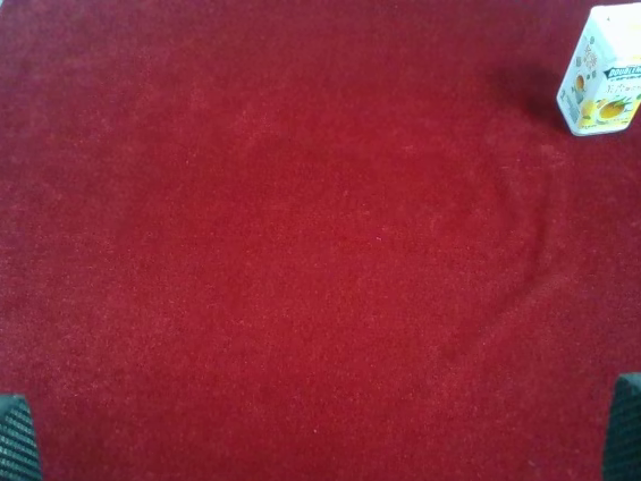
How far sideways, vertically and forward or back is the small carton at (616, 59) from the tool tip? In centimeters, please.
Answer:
right: 19.6, up: 2.2, forward: 34.9
